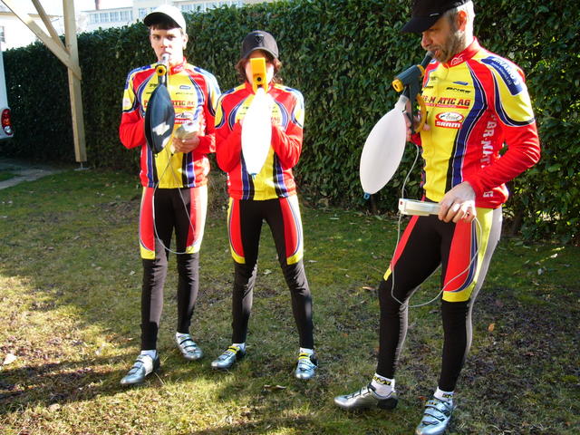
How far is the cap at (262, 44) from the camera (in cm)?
269.1
